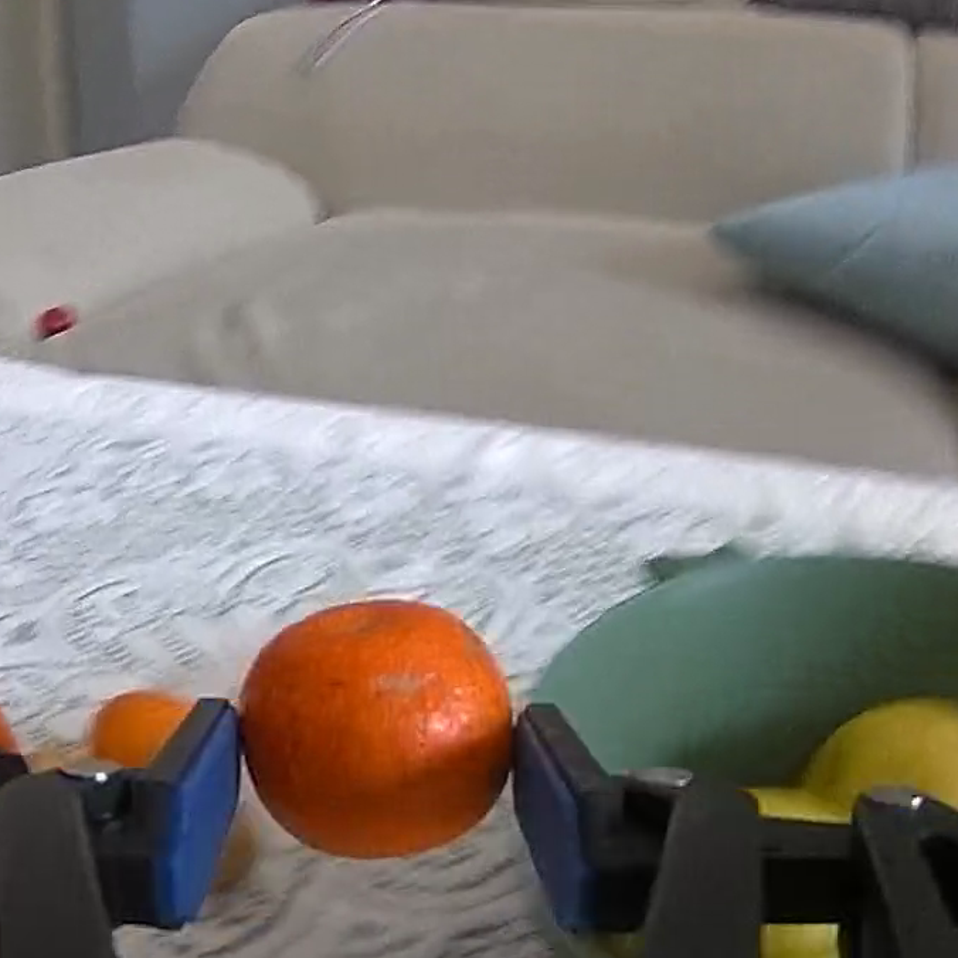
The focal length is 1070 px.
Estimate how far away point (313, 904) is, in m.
0.280
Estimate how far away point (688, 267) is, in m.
0.879
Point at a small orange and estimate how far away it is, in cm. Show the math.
Pixel: (376, 712)
Edges: (359, 603), (397, 855)
Size in the image = √((397 - 359)² + (855 - 603)²) = 255 px
True size ≈ 3.4 cm
Depth = focal length × true size / size in the image = 1070 × 3.4 / 255 = 14.3 cm
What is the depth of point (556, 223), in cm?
111.2
